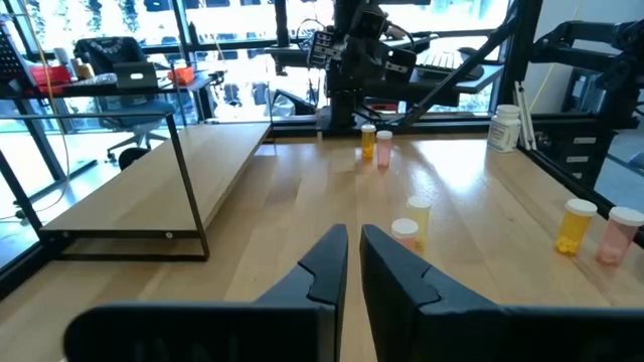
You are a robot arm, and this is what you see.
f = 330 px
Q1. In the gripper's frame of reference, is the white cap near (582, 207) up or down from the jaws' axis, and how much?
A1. 92 mm down

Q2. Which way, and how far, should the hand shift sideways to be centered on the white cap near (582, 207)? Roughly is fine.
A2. 275 mm right

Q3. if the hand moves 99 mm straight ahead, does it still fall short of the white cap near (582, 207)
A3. yes

